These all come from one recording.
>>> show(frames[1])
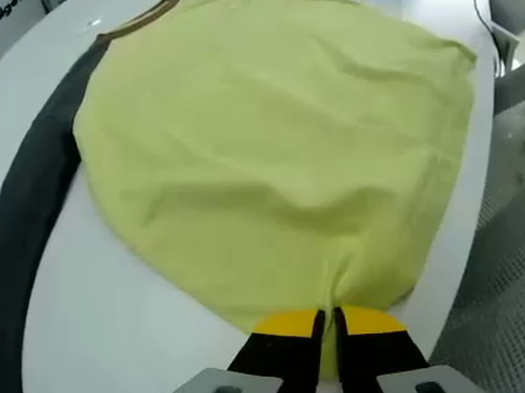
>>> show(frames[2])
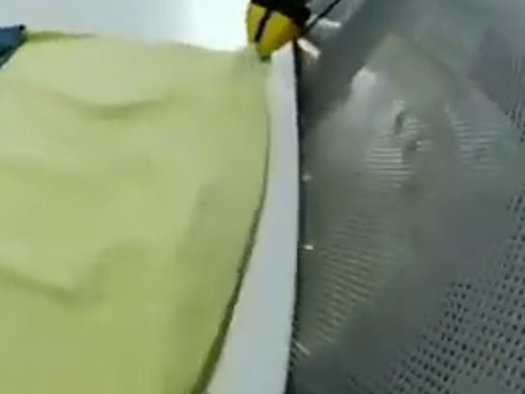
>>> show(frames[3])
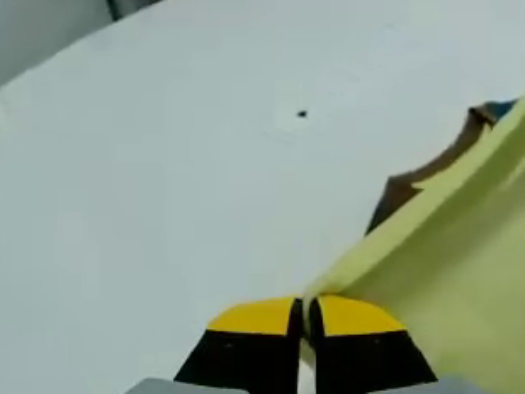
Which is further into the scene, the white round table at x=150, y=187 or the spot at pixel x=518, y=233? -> white round table at x=150, y=187
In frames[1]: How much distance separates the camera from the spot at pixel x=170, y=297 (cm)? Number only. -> 12.8
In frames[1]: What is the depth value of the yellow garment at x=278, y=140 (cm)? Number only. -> 16.5
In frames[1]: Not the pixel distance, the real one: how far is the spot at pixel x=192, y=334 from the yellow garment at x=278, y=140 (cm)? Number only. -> 12.4
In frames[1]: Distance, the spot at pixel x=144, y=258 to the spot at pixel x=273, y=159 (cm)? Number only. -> 9.7
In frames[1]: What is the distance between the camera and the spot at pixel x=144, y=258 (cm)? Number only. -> 13.8
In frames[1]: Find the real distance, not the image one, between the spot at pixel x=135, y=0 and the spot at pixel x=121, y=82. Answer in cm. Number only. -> 28.2
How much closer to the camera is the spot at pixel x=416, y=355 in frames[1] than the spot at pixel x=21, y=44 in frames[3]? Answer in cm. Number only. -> 170.4
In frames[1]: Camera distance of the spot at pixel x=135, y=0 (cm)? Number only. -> 33.0
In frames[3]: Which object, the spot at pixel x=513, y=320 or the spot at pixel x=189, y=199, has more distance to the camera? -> spot at pixel x=189, y=199
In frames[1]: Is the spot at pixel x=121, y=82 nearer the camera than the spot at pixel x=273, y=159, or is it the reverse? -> spot at pixel x=273, y=159
